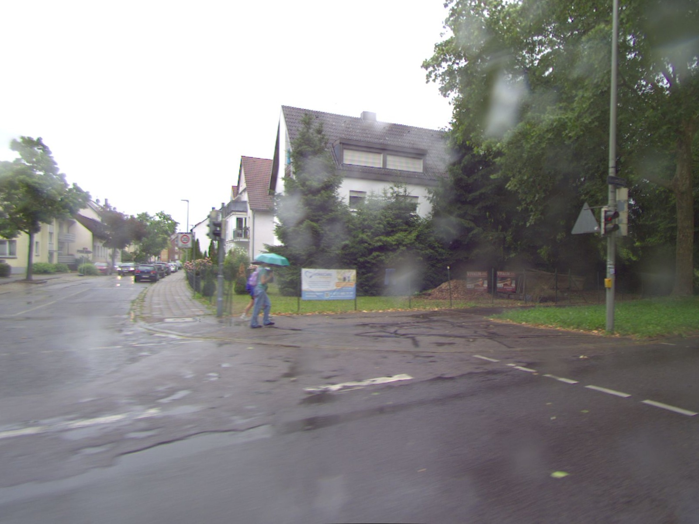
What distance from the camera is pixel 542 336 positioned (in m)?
8.59

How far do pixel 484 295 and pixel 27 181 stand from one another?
1155 inches

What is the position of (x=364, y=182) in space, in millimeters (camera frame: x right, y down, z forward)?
(995, -4908, 27660)

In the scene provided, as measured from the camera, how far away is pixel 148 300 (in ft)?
56.8

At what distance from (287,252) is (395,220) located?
6.34 m

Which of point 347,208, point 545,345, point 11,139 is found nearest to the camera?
point 545,345

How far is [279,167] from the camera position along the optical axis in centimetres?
2994

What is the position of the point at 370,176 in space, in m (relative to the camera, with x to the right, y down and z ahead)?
(1.39, -5.34, 27.78)

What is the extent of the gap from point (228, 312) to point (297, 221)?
10265mm

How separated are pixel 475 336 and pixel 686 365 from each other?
3.58 metres

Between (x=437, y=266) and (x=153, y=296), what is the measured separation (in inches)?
578

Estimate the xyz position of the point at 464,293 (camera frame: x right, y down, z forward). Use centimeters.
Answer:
(581, 152, 2137)

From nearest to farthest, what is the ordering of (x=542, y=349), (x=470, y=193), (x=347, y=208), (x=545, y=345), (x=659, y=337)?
(x=542, y=349)
(x=545, y=345)
(x=659, y=337)
(x=470, y=193)
(x=347, y=208)

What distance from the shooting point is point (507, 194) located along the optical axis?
27.4 meters

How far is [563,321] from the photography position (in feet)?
34.6

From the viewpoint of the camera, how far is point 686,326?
9.74 m

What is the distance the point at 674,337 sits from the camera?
849cm

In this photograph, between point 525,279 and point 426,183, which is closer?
point 525,279

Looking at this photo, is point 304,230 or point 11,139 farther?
point 11,139

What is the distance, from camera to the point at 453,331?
9.40 metres

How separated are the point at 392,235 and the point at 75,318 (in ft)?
49.6

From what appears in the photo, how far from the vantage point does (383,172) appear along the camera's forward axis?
2799 centimetres

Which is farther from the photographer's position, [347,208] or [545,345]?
[347,208]
